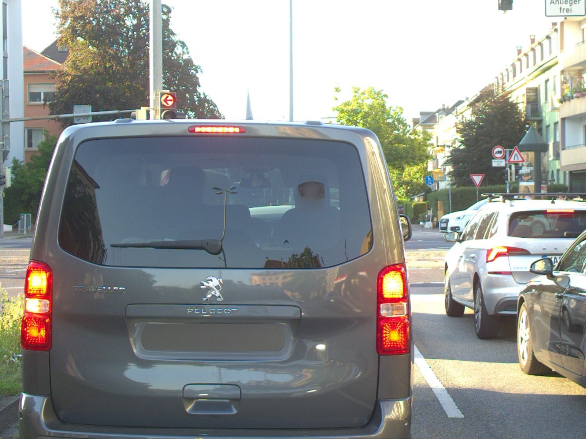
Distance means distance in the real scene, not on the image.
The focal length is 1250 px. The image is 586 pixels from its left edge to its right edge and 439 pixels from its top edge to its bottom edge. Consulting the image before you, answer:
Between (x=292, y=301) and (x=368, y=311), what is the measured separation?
344mm

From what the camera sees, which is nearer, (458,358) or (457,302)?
(458,358)

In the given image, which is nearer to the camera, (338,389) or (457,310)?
(338,389)

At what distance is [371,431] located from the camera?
18.3 ft

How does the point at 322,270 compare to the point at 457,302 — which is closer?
the point at 322,270

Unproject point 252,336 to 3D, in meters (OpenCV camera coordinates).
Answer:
(-0.18, 0.51, 5.54)

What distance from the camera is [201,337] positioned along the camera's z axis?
221 inches

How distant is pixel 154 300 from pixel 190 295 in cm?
16

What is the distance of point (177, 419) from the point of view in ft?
18.2

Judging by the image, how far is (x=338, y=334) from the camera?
5.57 m

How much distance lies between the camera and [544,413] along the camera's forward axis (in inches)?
360

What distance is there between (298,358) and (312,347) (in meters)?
0.08

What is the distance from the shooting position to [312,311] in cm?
555

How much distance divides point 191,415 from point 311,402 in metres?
0.54

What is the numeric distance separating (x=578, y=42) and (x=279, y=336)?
231ft

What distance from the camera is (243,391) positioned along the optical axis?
5.58 m

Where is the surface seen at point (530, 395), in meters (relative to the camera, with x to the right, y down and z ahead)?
(1.89, 1.39, 9.97)

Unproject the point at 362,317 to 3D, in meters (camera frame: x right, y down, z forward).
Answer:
(0.31, 0.43, 5.58)

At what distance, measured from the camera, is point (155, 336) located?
560cm

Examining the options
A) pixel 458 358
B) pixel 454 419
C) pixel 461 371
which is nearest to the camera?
pixel 454 419

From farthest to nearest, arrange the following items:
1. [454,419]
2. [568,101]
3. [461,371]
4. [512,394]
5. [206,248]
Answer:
[568,101]
[461,371]
[512,394]
[454,419]
[206,248]

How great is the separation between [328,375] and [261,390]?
311 mm

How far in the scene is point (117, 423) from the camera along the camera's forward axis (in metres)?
5.61
